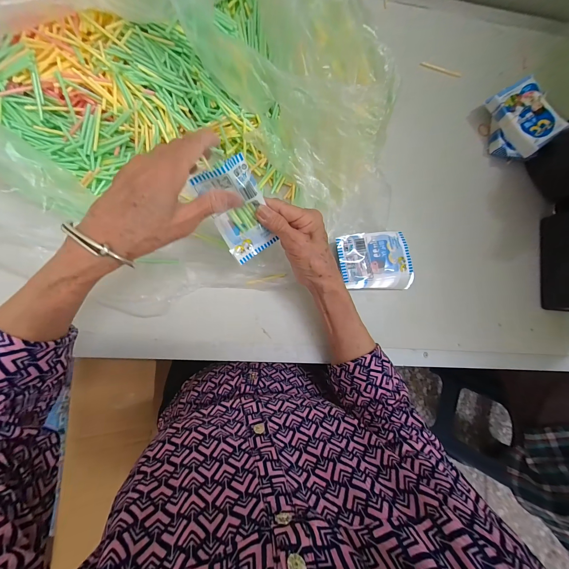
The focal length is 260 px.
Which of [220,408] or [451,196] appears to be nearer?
[220,408]

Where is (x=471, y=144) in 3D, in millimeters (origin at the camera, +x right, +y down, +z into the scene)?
(323, -241, 442)

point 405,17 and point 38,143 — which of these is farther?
point 405,17

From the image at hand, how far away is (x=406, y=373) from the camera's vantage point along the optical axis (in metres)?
1.05

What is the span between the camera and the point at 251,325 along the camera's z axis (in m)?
0.36

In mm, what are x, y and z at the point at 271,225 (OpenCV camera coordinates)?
(-14, -64, 279)

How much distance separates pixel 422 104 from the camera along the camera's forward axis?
1.589ft

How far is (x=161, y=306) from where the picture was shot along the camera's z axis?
347 millimetres

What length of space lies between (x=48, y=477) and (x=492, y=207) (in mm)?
674

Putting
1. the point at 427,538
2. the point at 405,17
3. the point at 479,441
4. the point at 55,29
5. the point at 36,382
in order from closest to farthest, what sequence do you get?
the point at 427,538, the point at 36,382, the point at 55,29, the point at 405,17, the point at 479,441

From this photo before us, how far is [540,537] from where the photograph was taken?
100.6 centimetres

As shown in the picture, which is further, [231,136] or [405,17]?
[405,17]

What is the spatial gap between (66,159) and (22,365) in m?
0.27

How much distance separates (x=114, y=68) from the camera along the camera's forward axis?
0.31m

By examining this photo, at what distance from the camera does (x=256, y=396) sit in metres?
0.33

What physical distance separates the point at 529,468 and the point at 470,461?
302 millimetres

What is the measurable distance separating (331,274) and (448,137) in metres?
0.40

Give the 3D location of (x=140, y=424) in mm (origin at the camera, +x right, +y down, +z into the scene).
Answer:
(-262, 254, 466)

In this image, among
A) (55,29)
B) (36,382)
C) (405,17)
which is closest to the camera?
(36,382)

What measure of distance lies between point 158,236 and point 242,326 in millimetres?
191

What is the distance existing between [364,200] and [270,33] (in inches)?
9.18

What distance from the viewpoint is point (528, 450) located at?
59.5 cm

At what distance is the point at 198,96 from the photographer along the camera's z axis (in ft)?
1.09
